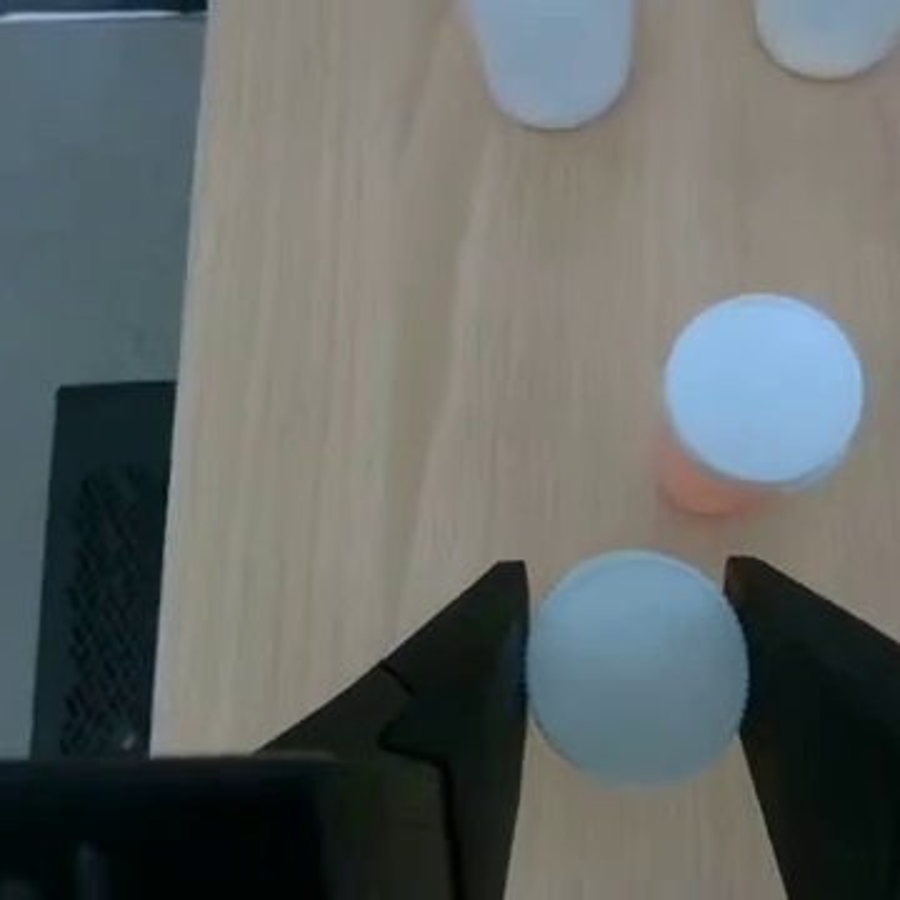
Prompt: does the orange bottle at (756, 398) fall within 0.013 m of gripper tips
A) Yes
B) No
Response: B)

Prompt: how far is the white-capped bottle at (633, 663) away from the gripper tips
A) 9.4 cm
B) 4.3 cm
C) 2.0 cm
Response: C)

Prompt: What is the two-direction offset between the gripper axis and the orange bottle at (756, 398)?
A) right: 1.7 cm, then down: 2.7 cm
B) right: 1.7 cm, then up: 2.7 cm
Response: B)

